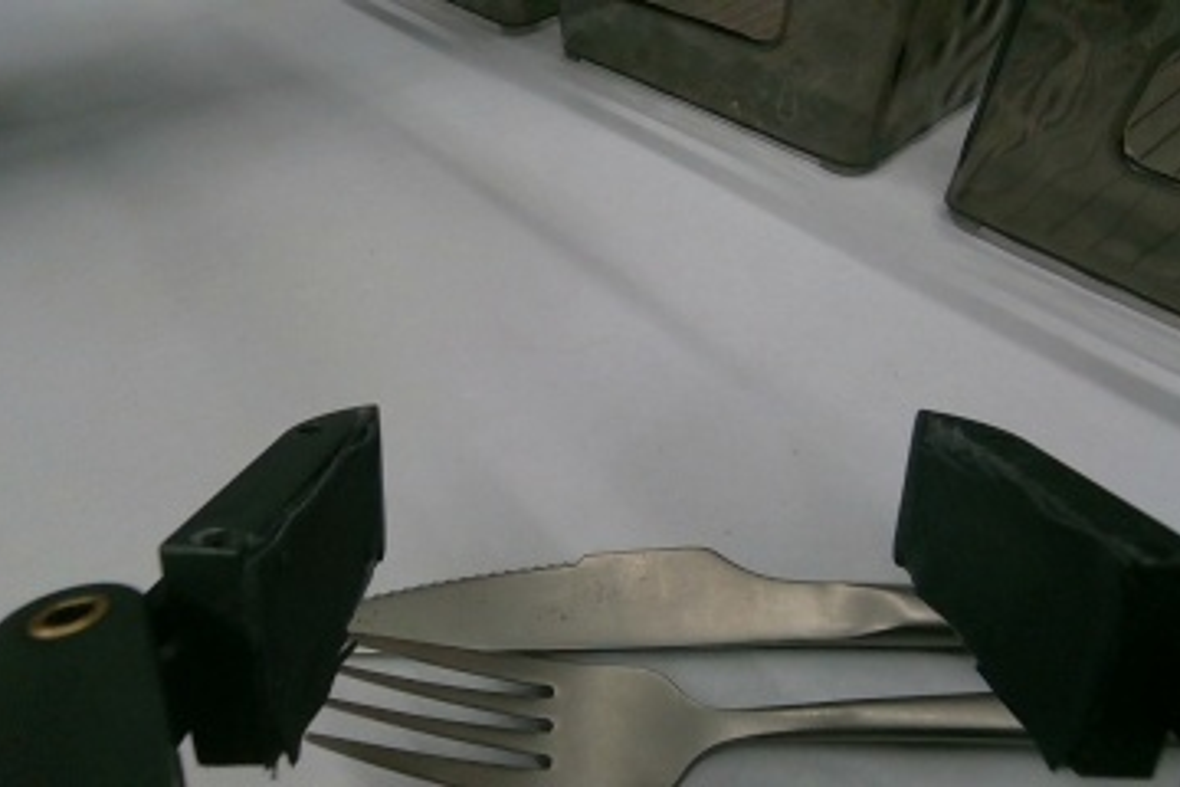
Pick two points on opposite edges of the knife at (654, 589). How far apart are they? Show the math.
True span ≈ 1.9 cm
Endpoints: (654, 552), (655, 647)
Span in the image = √((655 − 654)² + (647 − 552)²) = 95 px
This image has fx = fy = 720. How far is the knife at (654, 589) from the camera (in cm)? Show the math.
Depth = focal length × true span ÷ span in the image = 720 × 1.9 ÷ 95 = 14.4 cm
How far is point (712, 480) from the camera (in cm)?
15.5
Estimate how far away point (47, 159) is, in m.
0.289
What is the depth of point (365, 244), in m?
0.226
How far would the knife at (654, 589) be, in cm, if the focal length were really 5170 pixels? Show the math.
Depth = focal length × true span ÷ span in the image = 5170 × 1.9 ÷ 95 = 103.4 cm
